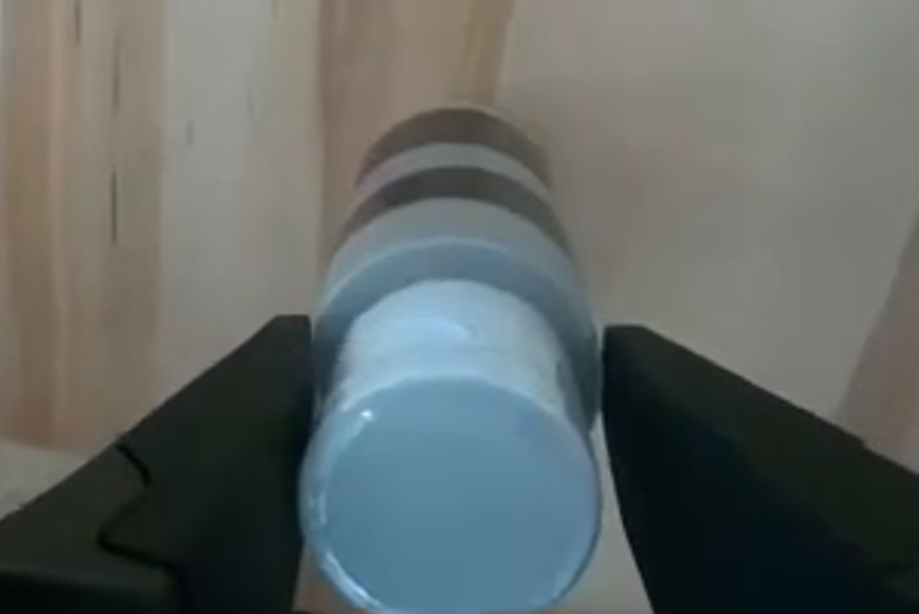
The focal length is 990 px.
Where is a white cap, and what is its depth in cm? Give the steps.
Pixel: (453, 468)
Edges: (302, 467), (584, 433)
Apparent span = sqrt((584 - 302)^2 + (467 - 433)^2) = 284 px
Real span: about 2.5 cm
Distance from the camera = focal length * real span / apparent span = 990 * 2.5 / 284 = 8.7 cm
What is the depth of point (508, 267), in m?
0.103
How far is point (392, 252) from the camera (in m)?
0.105
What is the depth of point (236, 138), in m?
0.178
